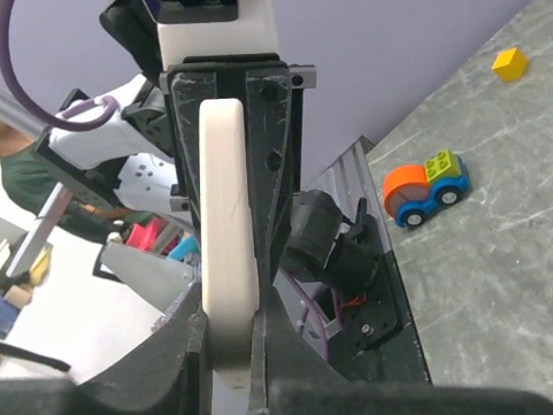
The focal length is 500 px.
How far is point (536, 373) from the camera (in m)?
0.380
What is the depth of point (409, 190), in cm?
56.6
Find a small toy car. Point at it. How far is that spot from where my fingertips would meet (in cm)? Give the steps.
Where the fingertips would meet: at (238, 293), depth ≈ 14.9 cm
Small toy car: at (425, 187), depth ≈ 55.8 cm
Ahead = object depth - fingertip depth = 55.8 - 14.9 = 40.9 cm
Right of the fingertips ≈ 19.5 cm
Down from the fingertips ≈ -6.7 cm
Distance = sqrt(ahead^2 + right^2 + down^2) = sqrt(40.9^2 + 19.5^2 + (-6.7)^2) = 45.8 cm
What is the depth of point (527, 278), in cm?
43.1
